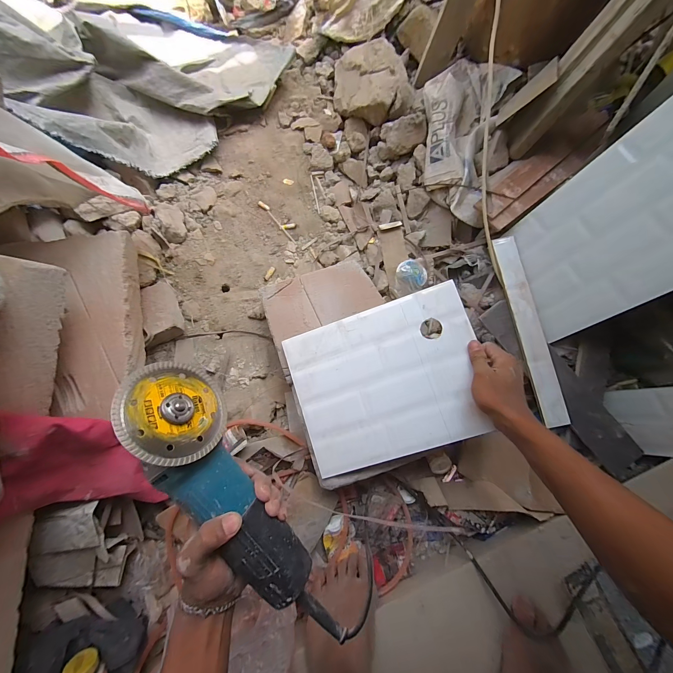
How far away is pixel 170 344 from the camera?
0.580 m

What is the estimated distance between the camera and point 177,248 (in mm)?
620

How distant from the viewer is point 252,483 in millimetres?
323

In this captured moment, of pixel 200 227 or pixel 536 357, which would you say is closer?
pixel 536 357

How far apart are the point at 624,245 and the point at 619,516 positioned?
0.422 metres

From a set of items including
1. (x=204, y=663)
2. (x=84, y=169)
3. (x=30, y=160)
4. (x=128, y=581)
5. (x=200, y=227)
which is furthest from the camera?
(x=200, y=227)

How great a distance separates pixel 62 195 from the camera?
430mm

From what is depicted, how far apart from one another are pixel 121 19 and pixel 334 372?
3.997ft

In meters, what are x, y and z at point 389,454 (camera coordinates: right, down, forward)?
(0.088, 0.195, 0.490)

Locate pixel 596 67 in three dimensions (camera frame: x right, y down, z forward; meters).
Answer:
(0.422, -0.437, 0.479)

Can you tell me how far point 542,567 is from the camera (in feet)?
1.691

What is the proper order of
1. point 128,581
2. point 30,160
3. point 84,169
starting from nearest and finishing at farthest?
point 30,160 → point 84,169 → point 128,581

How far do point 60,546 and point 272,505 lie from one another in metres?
0.395

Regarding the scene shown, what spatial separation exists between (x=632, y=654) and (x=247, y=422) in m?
0.746

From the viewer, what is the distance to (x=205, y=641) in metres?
0.284

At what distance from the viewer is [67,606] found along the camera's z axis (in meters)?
0.468

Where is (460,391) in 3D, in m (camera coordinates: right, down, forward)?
(0.201, 0.089, 0.479)

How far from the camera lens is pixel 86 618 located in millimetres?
455

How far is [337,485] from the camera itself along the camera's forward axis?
515 mm

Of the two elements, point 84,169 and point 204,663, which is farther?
point 84,169

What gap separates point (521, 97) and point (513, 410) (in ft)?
2.025

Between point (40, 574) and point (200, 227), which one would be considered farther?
point (200, 227)

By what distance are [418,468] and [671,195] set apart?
1.949ft
